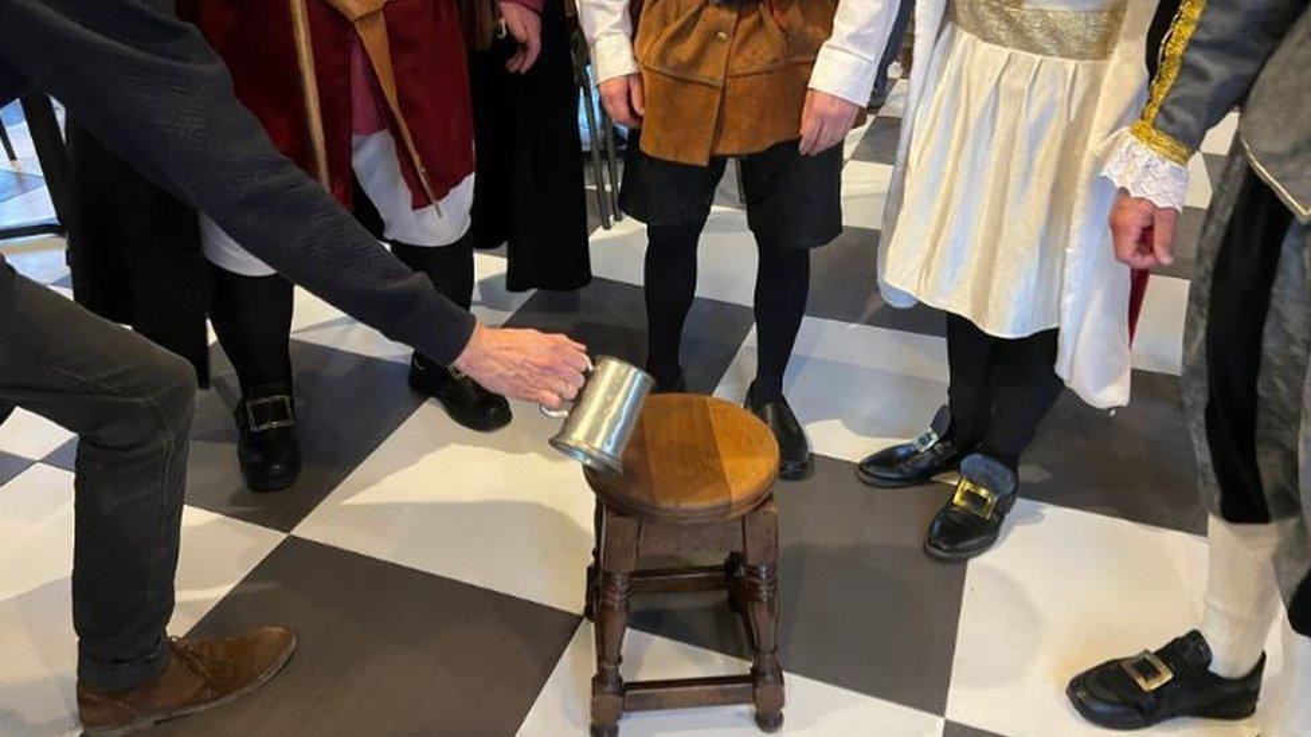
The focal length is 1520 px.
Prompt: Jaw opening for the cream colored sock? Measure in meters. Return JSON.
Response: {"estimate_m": 0.10}

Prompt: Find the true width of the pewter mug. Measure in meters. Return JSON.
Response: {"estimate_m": 0.11}

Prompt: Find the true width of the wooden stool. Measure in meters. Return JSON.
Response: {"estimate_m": 0.24}

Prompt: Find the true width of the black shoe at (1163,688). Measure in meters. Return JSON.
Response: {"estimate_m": 0.10}

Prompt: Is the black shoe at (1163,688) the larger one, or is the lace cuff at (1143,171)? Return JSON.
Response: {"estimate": "black shoe"}

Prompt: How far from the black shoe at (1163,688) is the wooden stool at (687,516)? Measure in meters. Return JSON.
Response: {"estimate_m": 0.75}

